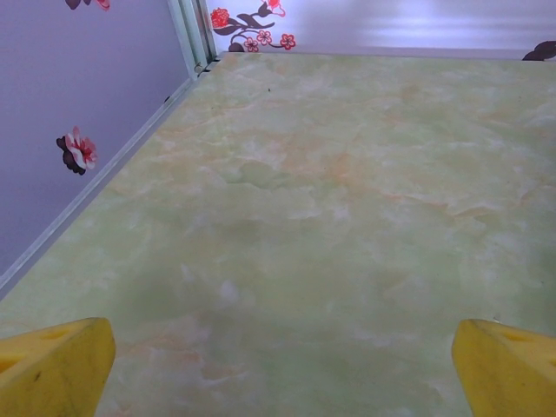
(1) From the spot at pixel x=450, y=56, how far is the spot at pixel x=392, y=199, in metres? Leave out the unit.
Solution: 0.260
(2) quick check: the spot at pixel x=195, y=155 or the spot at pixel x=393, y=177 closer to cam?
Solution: spot at pixel x=393, y=177
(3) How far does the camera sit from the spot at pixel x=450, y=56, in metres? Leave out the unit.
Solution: 0.385
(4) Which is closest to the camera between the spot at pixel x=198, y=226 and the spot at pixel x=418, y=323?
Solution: spot at pixel x=418, y=323
